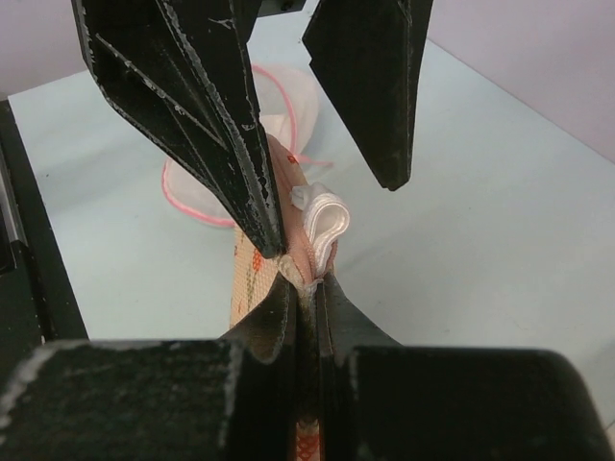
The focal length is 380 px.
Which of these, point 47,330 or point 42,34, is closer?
point 47,330

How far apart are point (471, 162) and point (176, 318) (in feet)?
1.446

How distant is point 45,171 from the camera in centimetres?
52.6

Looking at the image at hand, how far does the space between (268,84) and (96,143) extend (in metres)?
0.271

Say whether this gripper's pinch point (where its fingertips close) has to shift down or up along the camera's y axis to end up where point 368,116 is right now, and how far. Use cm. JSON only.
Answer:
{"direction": "up", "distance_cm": 6.1}

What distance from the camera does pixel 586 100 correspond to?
527 mm

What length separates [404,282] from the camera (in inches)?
16.93

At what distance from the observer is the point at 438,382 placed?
1.28 inches

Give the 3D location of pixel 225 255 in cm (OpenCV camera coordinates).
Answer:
(-10.3, 2.7, 44.8)

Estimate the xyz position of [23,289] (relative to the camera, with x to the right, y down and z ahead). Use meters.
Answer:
(-0.325, 0.064, 0.419)

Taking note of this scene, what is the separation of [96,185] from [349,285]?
1.209 feet

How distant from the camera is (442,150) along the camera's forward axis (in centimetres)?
54.8

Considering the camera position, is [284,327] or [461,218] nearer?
[284,327]

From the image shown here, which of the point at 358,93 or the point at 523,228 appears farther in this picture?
the point at 523,228

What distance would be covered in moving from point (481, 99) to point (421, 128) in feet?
0.435

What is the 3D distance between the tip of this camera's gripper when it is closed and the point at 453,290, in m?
0.323

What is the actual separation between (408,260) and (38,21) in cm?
70.1

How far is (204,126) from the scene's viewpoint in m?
0.106

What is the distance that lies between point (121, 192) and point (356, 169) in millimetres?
322

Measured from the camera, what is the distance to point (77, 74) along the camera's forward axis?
65.2 centimetres

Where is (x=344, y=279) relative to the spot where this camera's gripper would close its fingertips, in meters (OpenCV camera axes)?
(0.039, 0.036, 0.283)

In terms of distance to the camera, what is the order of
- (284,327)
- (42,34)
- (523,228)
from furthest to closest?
(42,34) → (523,228) → (284,327)

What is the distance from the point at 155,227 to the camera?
1.548 feet

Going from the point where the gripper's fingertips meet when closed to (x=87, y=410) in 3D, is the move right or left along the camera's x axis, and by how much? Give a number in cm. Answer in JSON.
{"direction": "left", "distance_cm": 1.8}

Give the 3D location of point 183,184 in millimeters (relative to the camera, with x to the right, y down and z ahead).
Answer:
(-165, -62, 482)

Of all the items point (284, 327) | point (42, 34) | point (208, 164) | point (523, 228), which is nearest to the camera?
point (284, 327)

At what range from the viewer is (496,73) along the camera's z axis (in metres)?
0.626
